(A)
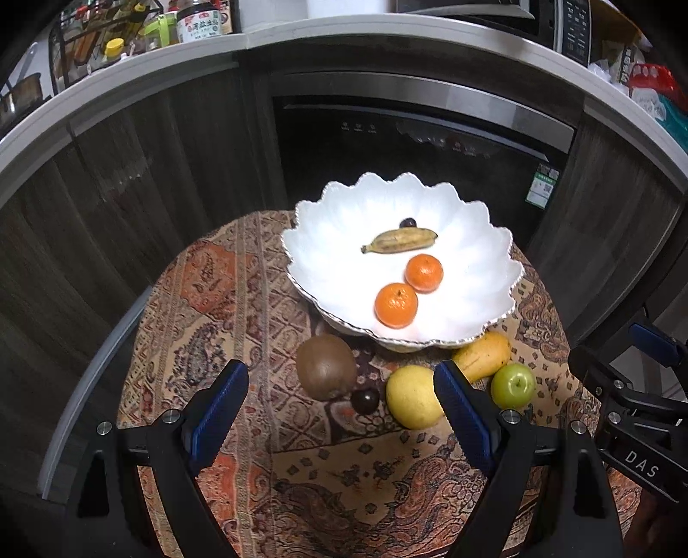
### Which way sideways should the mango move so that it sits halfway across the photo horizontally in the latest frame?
left

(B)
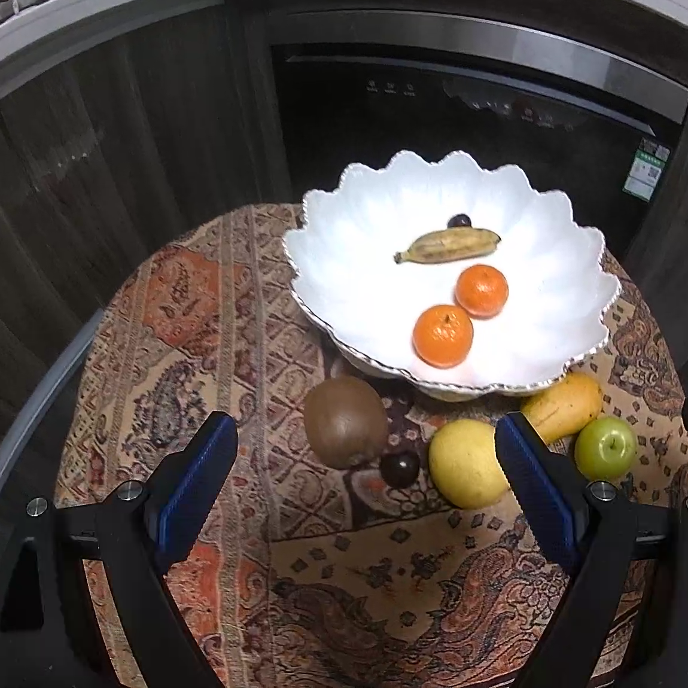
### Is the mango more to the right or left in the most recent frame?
right

